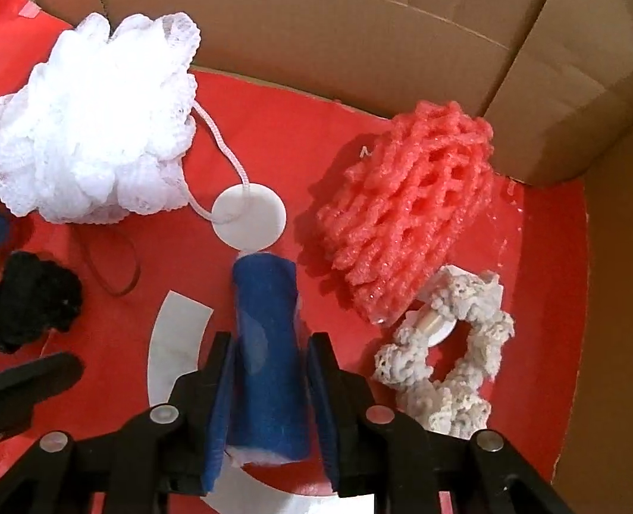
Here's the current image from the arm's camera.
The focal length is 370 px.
Query: At what distance from the camera does the spot at pixel column 157, row 112 appear?
Result: 10.5 cm.
Query: Please identify which of the spot at pixel column 511, row 303 and the spot at pixel column 304, row 347 is nearest the camera.
Result: The spot at pixel column 304, row 347.
Query: Determine the distance from the spot at pixel column 511, row 303 to the spot at pixel column 530, row 66.
Result: 10.4 cm.
Query: Given 8 cm, is the spot at pixel column 250, row 128 nearer the camera than that?
Result: No.
Query: What's the distance from my viewpoint to the spot at pixel column 215, row 71?
Result: 17.4 cm.
Query: Which is nearer to the camera, would you say: the spot at pixel column 530, row 66 or the spot at pixel column 62, row 243?
Result: The spot at pixel column 530, row 66.
Query: From the spot at pixel column 157, row 112, how far is the spot at pixel column 250, row 128?
Result: 6.7 cm.
